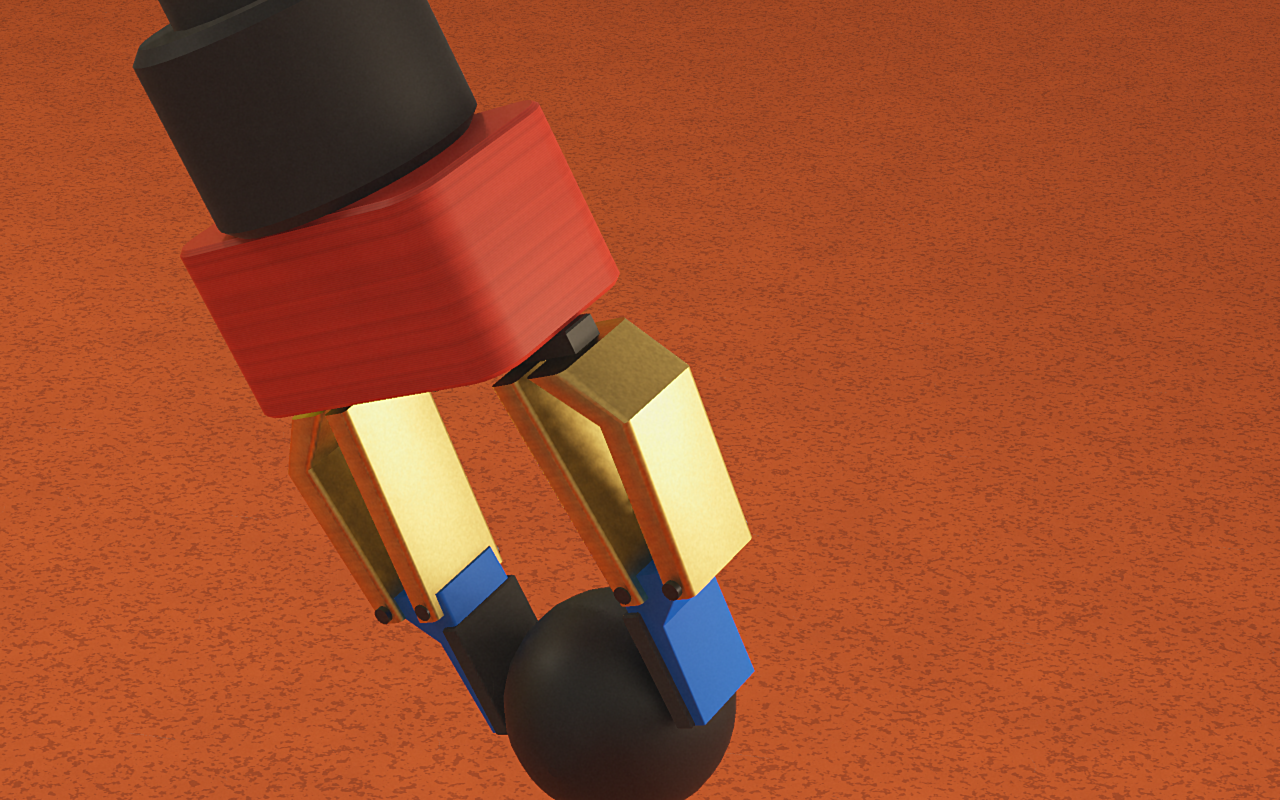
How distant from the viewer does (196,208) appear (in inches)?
83.19

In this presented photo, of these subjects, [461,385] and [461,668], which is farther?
[461,668]

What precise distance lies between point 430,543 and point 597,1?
2.492 meters

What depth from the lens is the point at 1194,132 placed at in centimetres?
246.7

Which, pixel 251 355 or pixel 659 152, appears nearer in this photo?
pixel 251 355

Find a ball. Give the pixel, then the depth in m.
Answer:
(601,712), 0.596 m

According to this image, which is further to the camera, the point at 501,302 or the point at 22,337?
the point at 22,337

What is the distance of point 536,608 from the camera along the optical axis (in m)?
1.354

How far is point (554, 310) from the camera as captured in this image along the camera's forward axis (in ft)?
1.841

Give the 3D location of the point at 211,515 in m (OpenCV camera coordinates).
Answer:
(-0.246, 0.066, 1.469)

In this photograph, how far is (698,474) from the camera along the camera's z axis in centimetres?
57.1

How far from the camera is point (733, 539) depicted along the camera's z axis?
580 millimetres

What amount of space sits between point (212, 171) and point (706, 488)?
0.129 metres

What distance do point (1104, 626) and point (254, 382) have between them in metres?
0.832

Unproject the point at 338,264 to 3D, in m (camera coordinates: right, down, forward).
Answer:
(-0.066, -0.030, 0.558)

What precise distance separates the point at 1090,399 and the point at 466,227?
1.205 meters

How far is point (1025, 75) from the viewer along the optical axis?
270.6 centimetres

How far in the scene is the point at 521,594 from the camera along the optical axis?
0.643 metres
